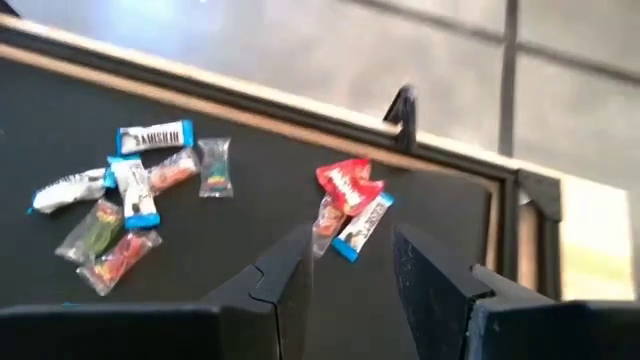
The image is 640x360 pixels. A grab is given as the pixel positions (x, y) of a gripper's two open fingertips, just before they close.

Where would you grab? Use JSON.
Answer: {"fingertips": [[155, 123], [157, 156]]}

